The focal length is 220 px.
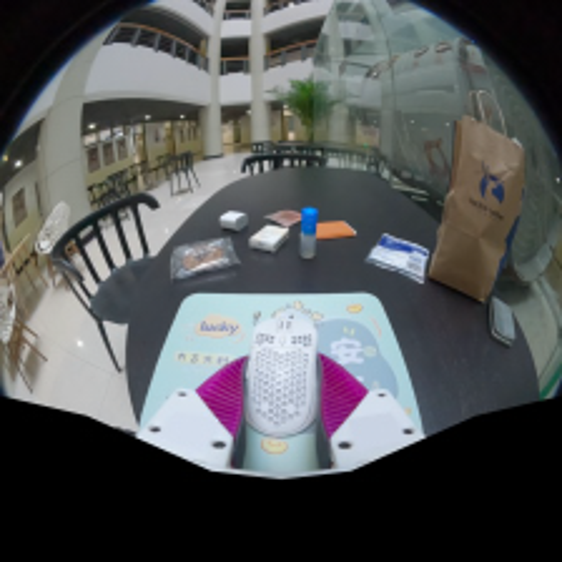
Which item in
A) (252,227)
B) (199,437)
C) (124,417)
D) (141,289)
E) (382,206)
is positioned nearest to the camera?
(199,437)

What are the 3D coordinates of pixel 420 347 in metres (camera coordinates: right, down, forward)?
(0.163, 0.079, 0.211)

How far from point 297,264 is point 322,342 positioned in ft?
0.494

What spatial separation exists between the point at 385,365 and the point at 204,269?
0.286m

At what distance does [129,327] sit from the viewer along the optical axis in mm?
240

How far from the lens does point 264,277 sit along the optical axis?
0.322 m

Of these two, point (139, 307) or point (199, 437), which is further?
point (139, 307)

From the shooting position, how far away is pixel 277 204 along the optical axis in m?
0.580

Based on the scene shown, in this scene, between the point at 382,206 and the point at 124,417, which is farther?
the point at 124,417

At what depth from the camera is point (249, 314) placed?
0.858 feet

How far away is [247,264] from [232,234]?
0.123m

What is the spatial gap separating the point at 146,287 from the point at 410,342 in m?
0.385

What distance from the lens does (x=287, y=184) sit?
2.532 feet

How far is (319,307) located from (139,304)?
258 mm

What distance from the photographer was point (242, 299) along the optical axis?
0.282 metres

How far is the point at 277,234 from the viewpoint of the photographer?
393mm

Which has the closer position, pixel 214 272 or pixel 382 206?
pixel 214 272

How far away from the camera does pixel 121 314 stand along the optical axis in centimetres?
65.3

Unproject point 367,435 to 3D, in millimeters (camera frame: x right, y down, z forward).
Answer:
(36, 65, 69)

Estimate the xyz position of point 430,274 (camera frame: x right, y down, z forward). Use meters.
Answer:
(0.251, -0.009, 0.308)

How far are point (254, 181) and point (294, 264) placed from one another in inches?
24.40

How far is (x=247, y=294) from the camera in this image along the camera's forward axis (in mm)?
291

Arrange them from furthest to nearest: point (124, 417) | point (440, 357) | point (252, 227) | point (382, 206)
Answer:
point (124, 417) → point (382, 206) → point (252, 227) → point (440, 357)
